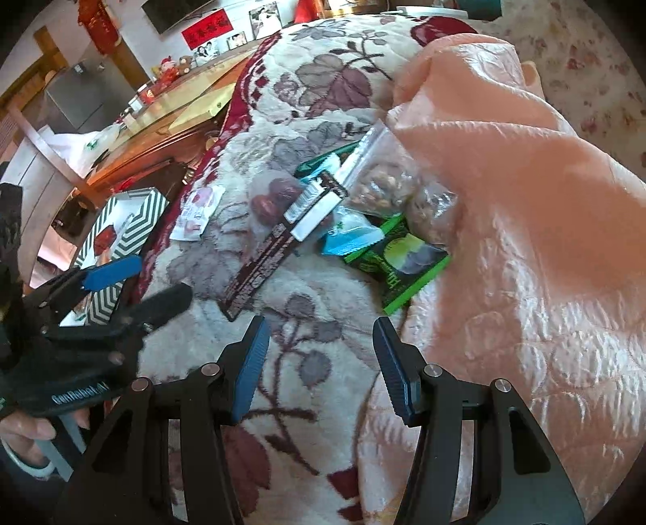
What distance is the spot at pixel column 456, row 302 from the camera at? -> ~0.151 m
Is the spot at pixel column 318, row 59 nearer the camera than the spot at pixel column 254, row 419 is? -> no
At what distance from the camera does the spot at pixel column 444, row 379 appear? -> ~0.069 m
Of the spot at pixel column 422, row 380 and the spot at pixel column 414, row 66, which is a longer way from the camera? -> the spot at pixel column 414, row 66
If I drew a straight line from the spot at pixel column 456, row 302 to the spot at pixel column 318, row 59, how long would it be? -> ~0.433 m
how far between the spot at pixel column 409, row 382 and the spot at pixel column 444, row 379 -> ~0.013 m
Estimate the distance between the camera and the spot at pixel column 409, row 382. -> ~0.071 m
